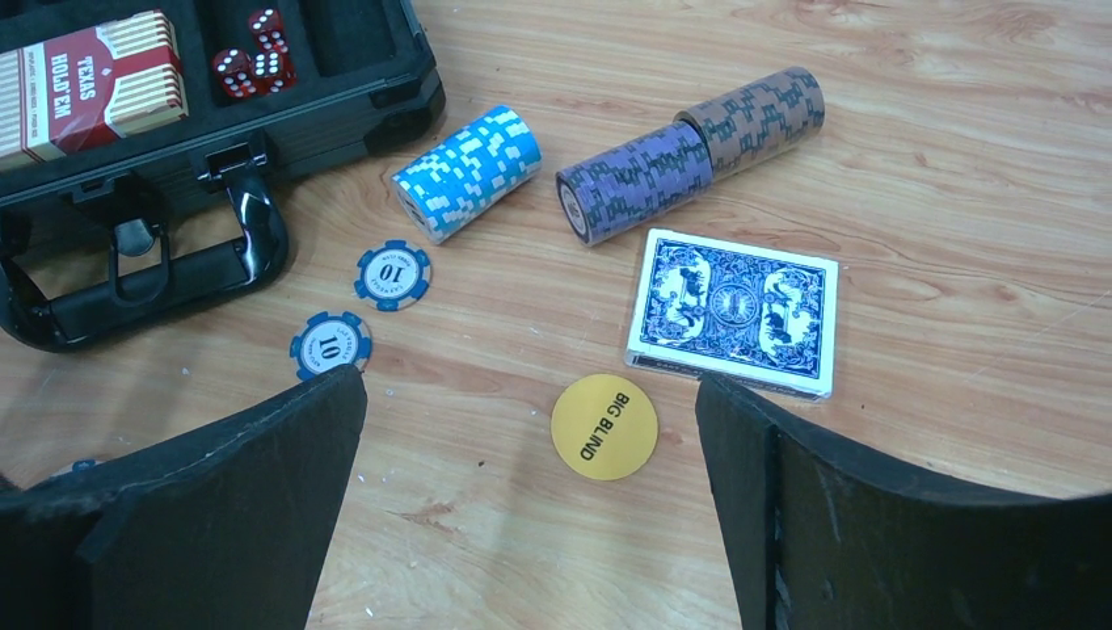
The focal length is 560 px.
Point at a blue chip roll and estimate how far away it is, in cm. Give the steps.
Location: (453, 183)
Opposite edges: (445, 140), (492, 203)
Apparent size = √((492 − 445)² + (203 − 140)²) = 79 px
Actual size ≈ 3.8 cm
Depth = focal length × actual size / apparent size = 560 × 3.8 / 79 = 26.9 cm
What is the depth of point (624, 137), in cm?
31.9
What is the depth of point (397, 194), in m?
0.283
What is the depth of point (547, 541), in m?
0.239
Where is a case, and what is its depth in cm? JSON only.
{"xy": [105, 197], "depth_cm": 25.6}
